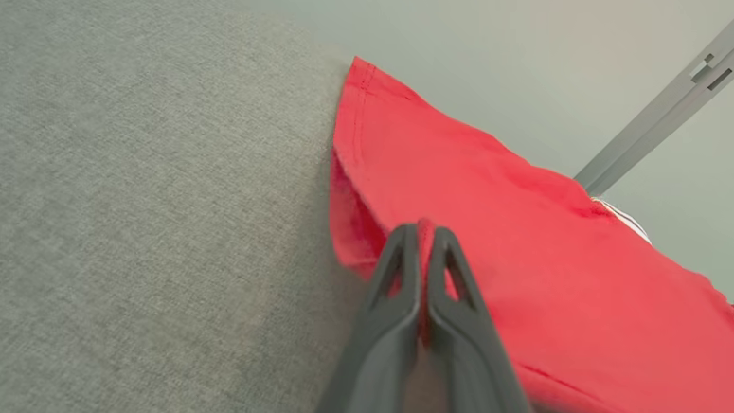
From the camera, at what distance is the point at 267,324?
17.8cm

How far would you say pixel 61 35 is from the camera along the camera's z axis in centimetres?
23.8

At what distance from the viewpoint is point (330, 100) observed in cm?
30.2

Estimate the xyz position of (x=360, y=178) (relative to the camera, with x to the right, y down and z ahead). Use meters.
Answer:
(-0.003, -0.015, 0.238)

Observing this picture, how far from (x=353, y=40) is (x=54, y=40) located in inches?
18.00

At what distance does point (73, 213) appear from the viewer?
0.176m

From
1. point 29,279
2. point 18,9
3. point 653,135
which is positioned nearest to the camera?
point 29,279

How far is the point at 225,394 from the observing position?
0.514ft

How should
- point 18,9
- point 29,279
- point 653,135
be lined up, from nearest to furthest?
point 29,279, point 18,9, point 653,135

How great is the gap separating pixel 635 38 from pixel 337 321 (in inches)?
22.28

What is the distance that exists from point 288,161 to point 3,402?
14.9 cm

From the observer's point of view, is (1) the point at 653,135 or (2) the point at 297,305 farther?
(1) the point at 653,135

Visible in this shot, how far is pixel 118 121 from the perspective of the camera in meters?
0.215

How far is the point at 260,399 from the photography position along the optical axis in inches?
6.30

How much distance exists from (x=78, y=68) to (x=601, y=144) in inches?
24.96

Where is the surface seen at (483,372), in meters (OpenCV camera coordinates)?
(0.018, 0.025, 0.068)

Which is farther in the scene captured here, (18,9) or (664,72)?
(664,72)

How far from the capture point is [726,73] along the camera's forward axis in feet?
1.828

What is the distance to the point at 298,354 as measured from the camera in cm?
17.5

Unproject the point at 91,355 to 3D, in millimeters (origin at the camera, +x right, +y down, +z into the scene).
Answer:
(-85, 46, 148)

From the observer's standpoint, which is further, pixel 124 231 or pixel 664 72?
pixel 664 72

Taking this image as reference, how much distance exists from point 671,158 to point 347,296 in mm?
645

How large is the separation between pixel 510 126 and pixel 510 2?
0.558 ft
